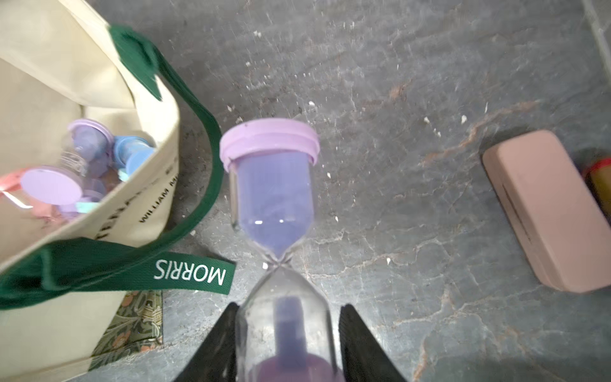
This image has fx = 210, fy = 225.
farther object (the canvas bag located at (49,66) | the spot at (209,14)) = spot at (209,14)
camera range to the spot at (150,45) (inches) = 5.4
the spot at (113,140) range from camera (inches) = 11.0
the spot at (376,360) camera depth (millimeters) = 63
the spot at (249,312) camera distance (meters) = 0.087
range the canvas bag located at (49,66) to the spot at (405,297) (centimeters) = 46.6
